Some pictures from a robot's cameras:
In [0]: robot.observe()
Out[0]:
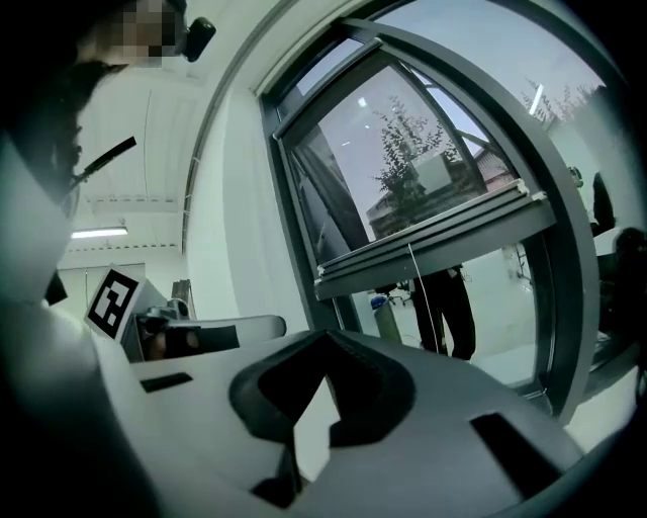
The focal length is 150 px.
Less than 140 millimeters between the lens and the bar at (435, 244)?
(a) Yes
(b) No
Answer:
b
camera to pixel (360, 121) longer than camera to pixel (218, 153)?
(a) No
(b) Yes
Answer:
a
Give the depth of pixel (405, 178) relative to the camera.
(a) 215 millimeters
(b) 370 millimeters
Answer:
b
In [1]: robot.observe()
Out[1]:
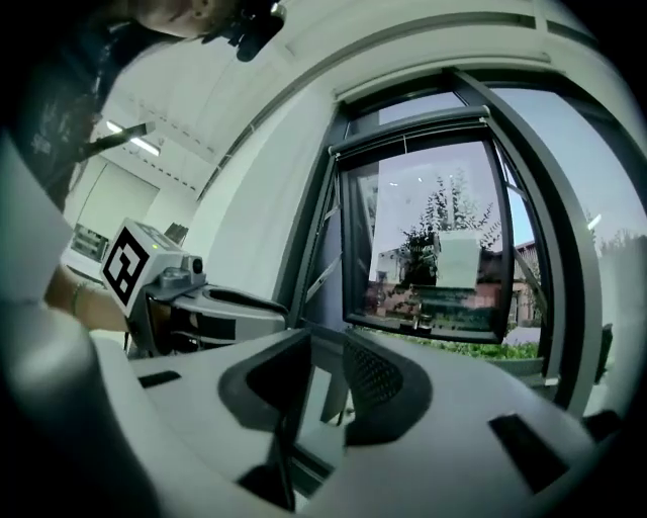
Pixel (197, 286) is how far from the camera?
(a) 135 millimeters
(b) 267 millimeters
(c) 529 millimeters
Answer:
a
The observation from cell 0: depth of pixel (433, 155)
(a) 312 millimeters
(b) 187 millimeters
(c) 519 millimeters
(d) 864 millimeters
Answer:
a
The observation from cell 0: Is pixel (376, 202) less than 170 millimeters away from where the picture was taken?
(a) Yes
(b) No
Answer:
b
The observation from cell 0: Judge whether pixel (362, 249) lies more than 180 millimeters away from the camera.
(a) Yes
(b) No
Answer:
a
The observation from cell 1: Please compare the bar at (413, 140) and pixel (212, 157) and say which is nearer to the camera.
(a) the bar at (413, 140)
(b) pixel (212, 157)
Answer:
a
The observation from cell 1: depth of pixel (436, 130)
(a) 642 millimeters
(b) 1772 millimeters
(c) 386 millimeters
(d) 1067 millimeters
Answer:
c
